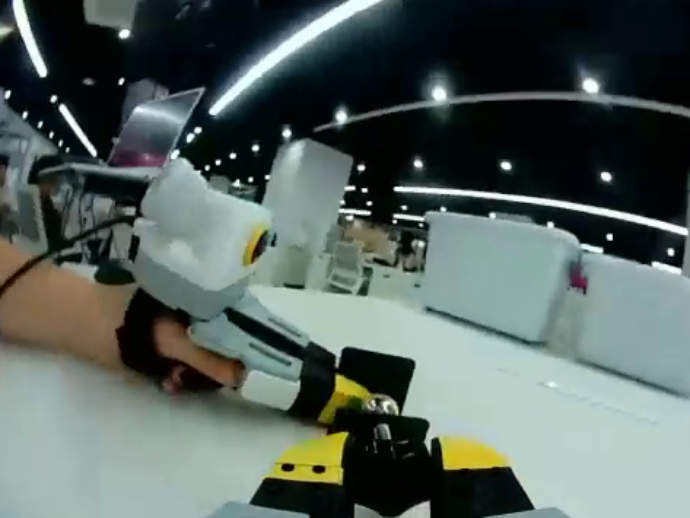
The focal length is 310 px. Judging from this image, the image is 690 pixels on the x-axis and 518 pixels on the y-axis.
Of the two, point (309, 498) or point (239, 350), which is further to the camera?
point (239, 350)

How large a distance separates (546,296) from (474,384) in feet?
1.322

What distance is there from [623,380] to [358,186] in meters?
4.770

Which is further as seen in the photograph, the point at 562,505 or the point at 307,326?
the point at 307,326

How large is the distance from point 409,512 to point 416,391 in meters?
0.172

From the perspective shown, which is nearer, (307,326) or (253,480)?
(253,480)

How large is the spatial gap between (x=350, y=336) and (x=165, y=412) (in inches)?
12.04

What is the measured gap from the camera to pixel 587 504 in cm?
10.5

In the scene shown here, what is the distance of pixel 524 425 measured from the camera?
22.8cm

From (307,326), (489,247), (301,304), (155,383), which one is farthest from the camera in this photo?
(489,247)

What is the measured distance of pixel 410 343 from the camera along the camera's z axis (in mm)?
454

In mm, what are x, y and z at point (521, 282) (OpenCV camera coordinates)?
(402, 48, 624)

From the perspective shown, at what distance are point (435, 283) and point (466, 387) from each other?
498 millimetres

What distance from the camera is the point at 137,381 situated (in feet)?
0.542

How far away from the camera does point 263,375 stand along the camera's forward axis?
162 mm

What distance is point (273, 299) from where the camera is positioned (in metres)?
0.537

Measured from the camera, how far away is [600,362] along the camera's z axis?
47.5 centimetres

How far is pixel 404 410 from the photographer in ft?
0.760

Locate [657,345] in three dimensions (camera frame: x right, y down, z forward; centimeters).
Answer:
(64.2, 16.4, 37.3)

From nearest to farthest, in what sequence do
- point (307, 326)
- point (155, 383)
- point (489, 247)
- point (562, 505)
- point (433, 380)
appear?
point (562, 505) → point (155, 383) → point (433, 380) → point (307, 326) → point (489, 247)

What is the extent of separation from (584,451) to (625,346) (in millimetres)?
457

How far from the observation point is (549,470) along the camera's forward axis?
0.151 m

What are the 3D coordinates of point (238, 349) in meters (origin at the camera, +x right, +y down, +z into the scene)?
(-0.061, 0.049, 0.162)
